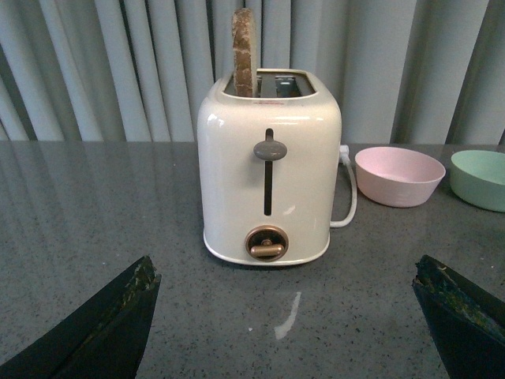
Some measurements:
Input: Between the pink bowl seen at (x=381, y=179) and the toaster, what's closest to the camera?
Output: The toaster is nearer.
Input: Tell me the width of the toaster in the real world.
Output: Around 0.117 m, I'd say.
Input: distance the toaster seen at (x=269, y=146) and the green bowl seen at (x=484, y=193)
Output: approx 0.336 m
